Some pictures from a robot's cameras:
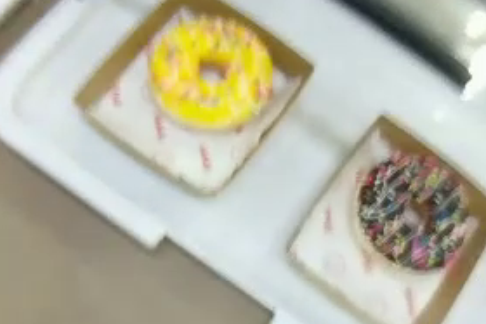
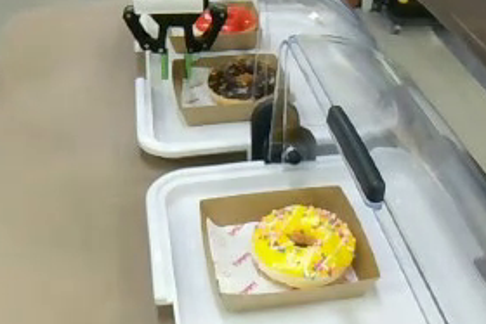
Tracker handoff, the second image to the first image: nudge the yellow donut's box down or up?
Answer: up
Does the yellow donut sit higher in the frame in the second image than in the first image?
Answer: no
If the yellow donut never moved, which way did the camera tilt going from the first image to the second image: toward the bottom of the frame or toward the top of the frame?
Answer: toward the top of the frame
